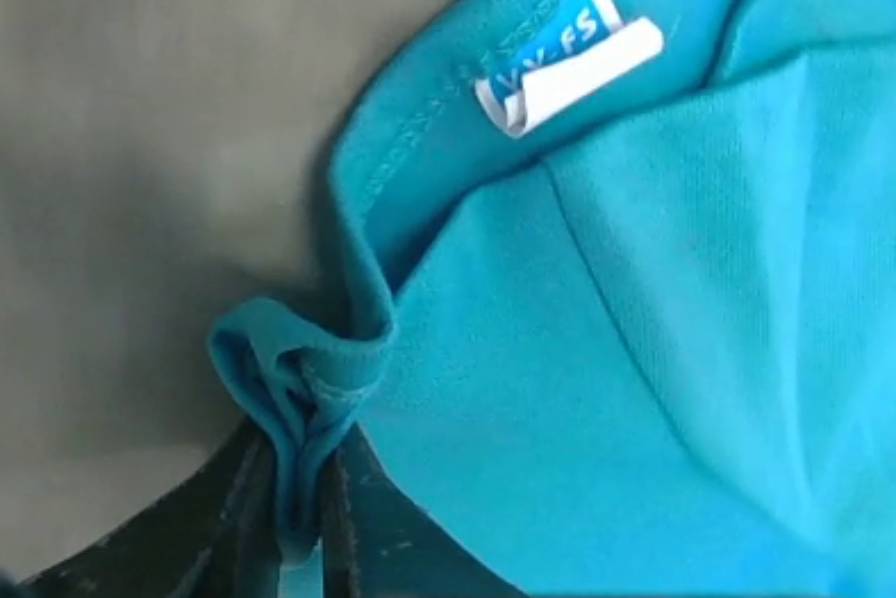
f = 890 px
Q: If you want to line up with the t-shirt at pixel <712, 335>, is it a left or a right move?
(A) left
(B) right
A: (B)
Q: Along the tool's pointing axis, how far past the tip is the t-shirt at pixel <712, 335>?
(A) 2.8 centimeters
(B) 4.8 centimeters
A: (A)
